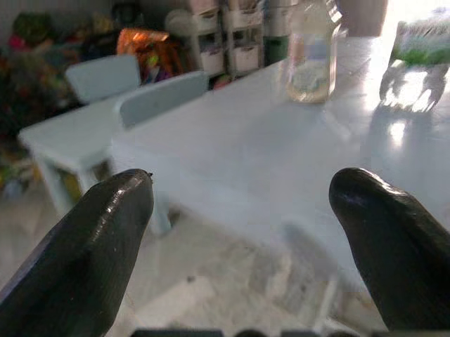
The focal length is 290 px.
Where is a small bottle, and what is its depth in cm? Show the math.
Pixel: (316, 17)
Edge pixels: (289, 48), (335, 52)
Size in the image = sqrt((335 - 289)^2 + (52 - 48)^2) = 46 px
True size ≈ 5.6 cm
Distance from the camera = focal length * true size / size in the image = 290 * 5.6 / 46 = 35.3 cm
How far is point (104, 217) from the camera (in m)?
0.067
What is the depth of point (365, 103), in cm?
36.1
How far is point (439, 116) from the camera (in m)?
0.312
